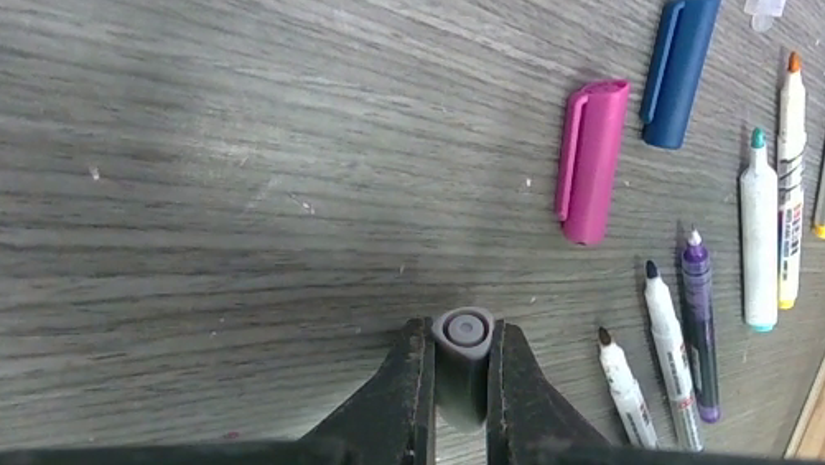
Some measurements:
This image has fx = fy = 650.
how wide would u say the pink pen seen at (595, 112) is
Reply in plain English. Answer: Somewhere near 1.3 cm.
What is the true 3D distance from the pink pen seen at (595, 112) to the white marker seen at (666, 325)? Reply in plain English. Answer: It's about 9.8 cm.
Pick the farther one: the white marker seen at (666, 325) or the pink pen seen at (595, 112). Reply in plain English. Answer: Probably the white marker.
